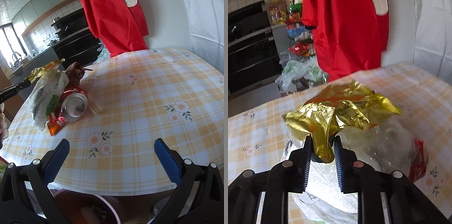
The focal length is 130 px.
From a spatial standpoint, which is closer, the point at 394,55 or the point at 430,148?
the point at 430,148

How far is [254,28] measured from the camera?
54.76 inches

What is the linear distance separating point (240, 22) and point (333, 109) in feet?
7.50

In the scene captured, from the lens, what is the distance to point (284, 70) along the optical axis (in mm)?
1123

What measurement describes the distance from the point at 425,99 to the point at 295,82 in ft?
3.21

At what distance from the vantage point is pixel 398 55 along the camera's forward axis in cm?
62.3

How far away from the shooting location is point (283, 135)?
0.33m

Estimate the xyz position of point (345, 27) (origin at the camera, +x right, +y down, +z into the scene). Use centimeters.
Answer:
(3.0, -30.7, 40.7)

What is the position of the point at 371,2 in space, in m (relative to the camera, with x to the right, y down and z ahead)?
(0.140, -0.412, 0.360)

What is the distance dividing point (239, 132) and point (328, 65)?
55.1 centimetres

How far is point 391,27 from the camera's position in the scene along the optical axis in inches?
19.71

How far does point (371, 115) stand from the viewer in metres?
0.14

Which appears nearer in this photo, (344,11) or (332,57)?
(344,11)

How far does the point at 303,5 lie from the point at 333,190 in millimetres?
690

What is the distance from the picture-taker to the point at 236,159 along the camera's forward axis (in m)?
0.26

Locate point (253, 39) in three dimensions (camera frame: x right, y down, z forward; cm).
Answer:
(-108.5, -93.9, 122.7)

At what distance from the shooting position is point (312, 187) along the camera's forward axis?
0.16 meters

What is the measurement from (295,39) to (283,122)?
101.6 centimetres

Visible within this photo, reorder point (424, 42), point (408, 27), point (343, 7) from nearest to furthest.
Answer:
point (343, 7) → point (408, 27) → point (424, 42)

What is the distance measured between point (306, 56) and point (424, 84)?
3.505 feet

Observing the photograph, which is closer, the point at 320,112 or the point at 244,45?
the point at 320,112

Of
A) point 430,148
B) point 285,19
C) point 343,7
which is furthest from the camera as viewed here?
point 285,19

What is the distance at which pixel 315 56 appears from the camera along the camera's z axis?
43.60 inches
